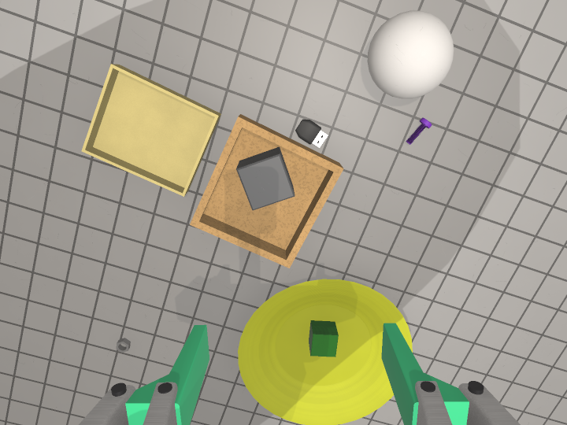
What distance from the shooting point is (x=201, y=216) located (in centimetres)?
39.6

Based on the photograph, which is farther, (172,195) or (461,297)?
(461,297)

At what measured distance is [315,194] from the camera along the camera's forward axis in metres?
0.401

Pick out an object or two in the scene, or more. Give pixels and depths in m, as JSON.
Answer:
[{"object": "plug", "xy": [311, 133], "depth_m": 0.377}, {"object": "bolt", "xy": [419, 130], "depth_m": 0.379}, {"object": "block", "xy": [265, 179], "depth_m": 0.354}, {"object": "plate", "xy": [319, 379], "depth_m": 0.469}, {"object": "tray", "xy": [275, 221], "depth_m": 0.409}, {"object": "ball", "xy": [410, 54], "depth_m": 0.304}]

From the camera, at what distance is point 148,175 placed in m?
0.383

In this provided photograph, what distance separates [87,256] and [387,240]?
0.307 m

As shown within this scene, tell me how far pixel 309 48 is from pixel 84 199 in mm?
256

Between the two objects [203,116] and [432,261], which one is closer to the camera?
[203,116]

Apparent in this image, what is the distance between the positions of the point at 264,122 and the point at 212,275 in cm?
16.6

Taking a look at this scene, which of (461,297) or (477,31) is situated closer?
(477,31)

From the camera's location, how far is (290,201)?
40.3 cm

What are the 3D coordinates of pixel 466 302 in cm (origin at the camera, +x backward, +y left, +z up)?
(-44.6, -19.8, -9.7)

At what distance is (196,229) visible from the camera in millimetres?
413

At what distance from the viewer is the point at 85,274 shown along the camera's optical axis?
426 millimetres

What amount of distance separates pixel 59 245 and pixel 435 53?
1.264 feet

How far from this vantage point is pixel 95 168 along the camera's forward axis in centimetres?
39.2

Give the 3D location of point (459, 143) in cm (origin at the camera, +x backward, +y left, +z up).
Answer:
(-39.2, -16.7, 6.5)

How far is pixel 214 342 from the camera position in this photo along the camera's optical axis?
0.455 meters
